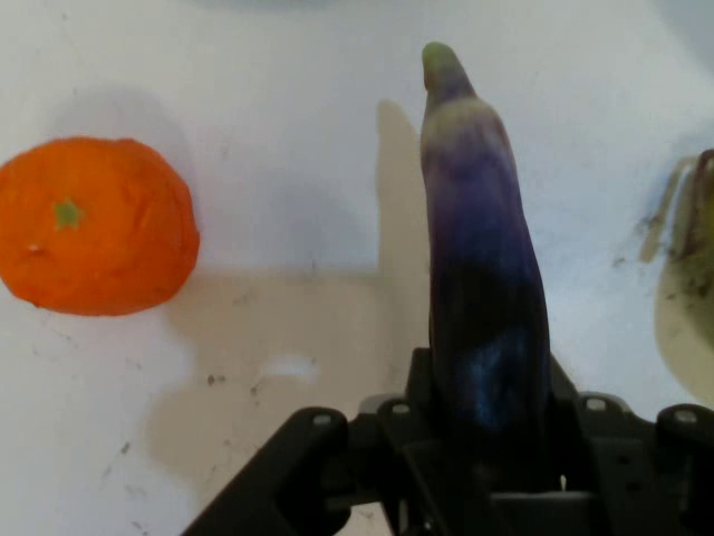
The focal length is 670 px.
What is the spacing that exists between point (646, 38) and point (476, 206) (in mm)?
140

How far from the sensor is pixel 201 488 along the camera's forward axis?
0.249 meters

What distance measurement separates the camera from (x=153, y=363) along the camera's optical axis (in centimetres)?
25.2

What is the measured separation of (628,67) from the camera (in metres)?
0.246

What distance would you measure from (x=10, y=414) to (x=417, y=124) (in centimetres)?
18.6

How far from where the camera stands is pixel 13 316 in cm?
25.6

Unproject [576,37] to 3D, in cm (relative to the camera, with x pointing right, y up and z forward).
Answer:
(8.0, 8.4, 24.8)

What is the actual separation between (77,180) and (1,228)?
0.027 m

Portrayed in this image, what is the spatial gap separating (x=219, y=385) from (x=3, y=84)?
0.142 m

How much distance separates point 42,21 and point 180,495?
0.186m

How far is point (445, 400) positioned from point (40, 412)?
0.574 ft

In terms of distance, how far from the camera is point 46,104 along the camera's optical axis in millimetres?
259

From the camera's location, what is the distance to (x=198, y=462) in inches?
9.82

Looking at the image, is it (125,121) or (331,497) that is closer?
(331,497)

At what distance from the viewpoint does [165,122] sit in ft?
0.839

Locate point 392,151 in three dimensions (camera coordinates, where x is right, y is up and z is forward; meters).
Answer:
(0.013, 0.043, 0.250)

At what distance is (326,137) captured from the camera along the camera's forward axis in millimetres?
252

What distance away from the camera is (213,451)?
24.9 cm

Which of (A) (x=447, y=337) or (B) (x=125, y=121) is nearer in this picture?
(A) (x=447, y=337)

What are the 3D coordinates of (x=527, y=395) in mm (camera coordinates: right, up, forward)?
(36, -27, 143)
